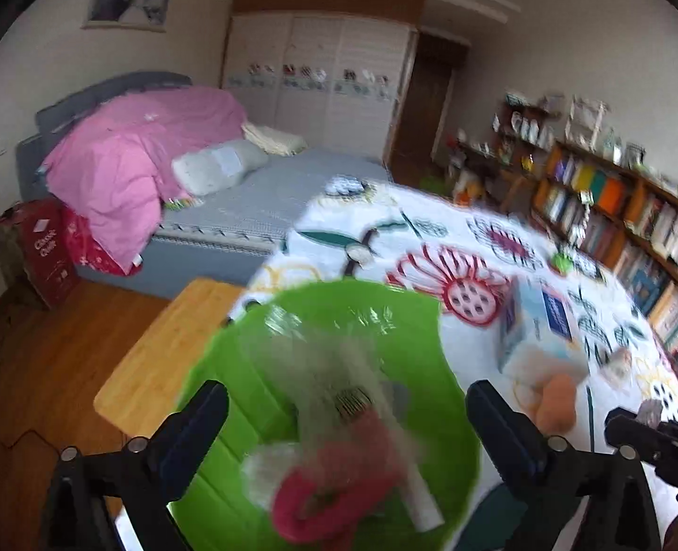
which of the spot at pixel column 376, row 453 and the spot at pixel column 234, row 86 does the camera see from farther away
the spot at pixel column 234, row 86
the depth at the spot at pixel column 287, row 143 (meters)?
approximately 2.144 metres
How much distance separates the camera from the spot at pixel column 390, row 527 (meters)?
approximately 0.116 metres
